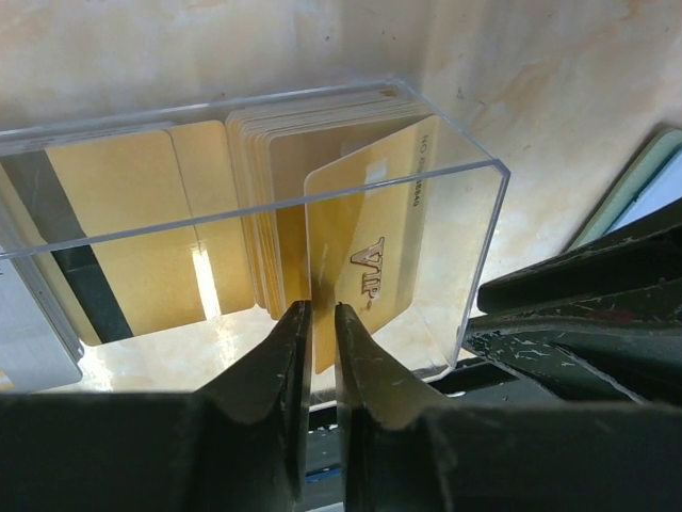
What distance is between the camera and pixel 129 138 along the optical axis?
0.444 ft

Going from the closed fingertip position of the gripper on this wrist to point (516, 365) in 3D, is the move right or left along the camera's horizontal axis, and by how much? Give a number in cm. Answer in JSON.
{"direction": "right", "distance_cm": 6.4}

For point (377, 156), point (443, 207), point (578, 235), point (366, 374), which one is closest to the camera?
point (366, 374)

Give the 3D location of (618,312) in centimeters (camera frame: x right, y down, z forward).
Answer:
(7.0, 1.4, 11.8)

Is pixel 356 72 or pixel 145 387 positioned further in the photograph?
pixel 145 387

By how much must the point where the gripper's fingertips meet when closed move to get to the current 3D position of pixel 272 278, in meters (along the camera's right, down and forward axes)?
(-0.017, -0.012, 0.007)

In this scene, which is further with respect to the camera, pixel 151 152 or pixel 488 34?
pixel 488 34

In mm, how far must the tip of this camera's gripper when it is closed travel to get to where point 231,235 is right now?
41

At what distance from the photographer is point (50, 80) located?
0.126m

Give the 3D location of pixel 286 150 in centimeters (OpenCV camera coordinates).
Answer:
(-1.6, -3.0, 13.1)

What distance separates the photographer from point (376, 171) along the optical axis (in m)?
0.132

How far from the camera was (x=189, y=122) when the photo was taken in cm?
14.6

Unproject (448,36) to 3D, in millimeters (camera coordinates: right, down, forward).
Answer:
(36, -73, 155)

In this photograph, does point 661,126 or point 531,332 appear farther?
point 661,126

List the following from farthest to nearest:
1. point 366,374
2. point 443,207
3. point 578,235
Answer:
point 578,235 → point 443,207 → point 366,374

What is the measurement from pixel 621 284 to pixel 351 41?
0.110 meters

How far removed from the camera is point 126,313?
6.59 inches

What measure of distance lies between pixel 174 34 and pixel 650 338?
0.149 meters

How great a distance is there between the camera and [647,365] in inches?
4.85

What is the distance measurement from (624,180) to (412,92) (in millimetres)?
130

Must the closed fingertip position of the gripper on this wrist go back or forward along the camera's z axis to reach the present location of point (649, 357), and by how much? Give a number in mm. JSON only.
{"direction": "back", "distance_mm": 28}

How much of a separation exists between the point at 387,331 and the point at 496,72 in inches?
5.53

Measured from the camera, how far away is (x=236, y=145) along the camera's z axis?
0.465 feet

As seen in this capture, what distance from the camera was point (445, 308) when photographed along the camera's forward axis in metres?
0.256

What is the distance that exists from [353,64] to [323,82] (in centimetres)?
1.1

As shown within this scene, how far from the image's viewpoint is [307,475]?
332 mm

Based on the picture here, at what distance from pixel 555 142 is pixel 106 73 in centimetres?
17.5
